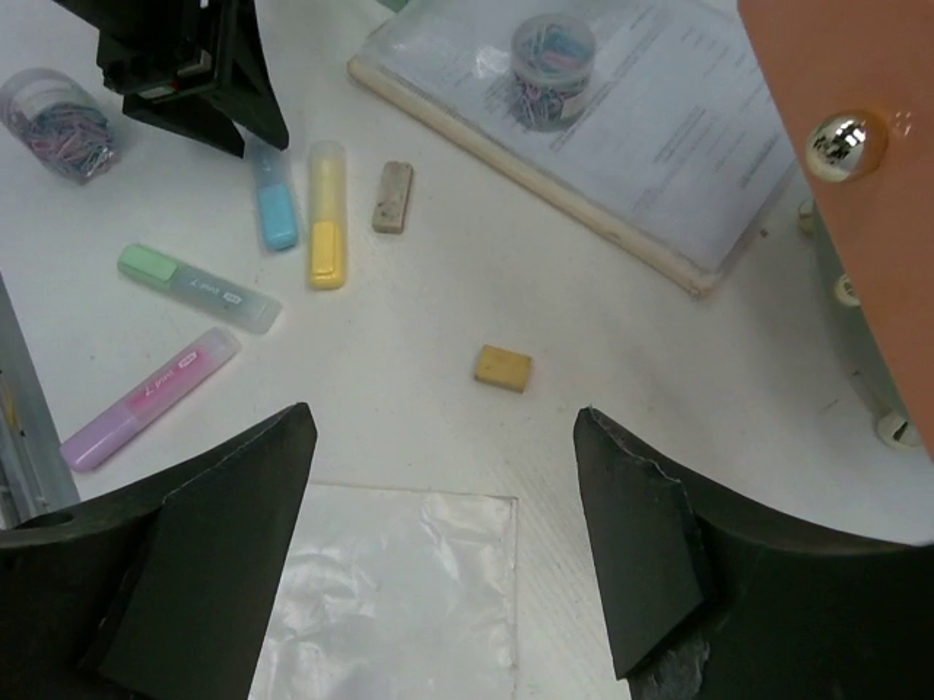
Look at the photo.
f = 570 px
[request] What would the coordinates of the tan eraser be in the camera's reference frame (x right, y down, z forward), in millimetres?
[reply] (22, 6, 360)
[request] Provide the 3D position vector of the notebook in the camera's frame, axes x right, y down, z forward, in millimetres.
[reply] (99, -171, 428)
